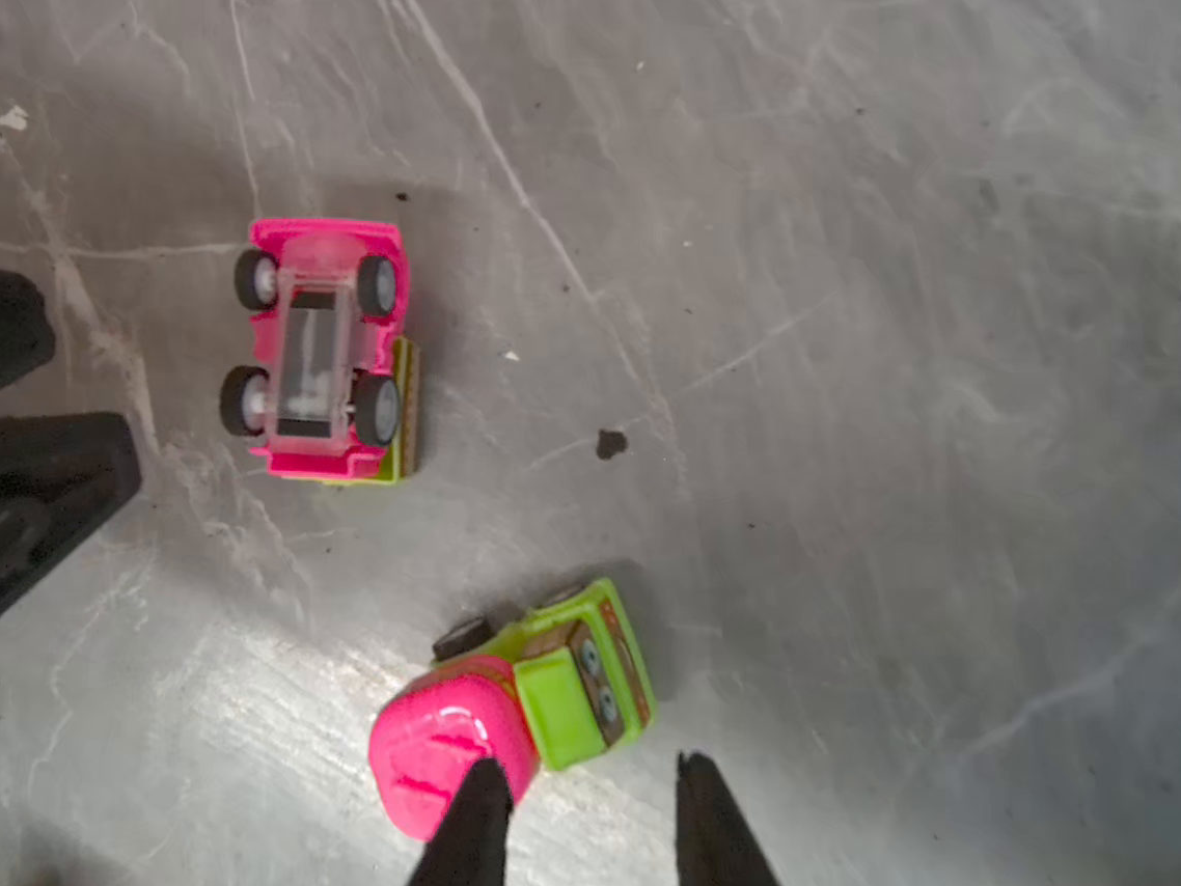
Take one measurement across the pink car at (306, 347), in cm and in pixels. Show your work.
Real size ≈ 2.8 cm
Edge pixels: (255, 341), (401, 358)
Size in pixels = √((401 − 255)² + (358 − 341)²) = 147 px
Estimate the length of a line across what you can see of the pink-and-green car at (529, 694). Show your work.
Real size ≈ 5.4 cm
Edge pixels: (371, 764), (638, 647)
Size in pixels = √((638 − 371)² + (764 − 647)²) = 292 px
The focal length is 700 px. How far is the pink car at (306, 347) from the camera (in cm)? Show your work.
Depth = focal length × real size ÷ size in pixels = 700 × 2.8 ÷ 147 = 13.3 cm
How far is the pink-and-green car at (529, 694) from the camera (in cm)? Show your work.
Depth = focal length × real size ÷ size in pixels = 700 × 5.4 ÷ 292 = 12.9 cm
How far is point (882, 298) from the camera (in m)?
0.157
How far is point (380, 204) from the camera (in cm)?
16.6
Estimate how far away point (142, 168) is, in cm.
17.0
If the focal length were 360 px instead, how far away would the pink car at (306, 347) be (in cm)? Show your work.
Depth = focal length × real size ÷ size in pixels = 360 × 2.8 ÷ 147 = 6.9 cm
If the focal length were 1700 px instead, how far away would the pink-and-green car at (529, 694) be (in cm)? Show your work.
Depth = focal length × real size ÷ size in pixels = 1700 × 5.4 ÷ 292 = 31.4 cm
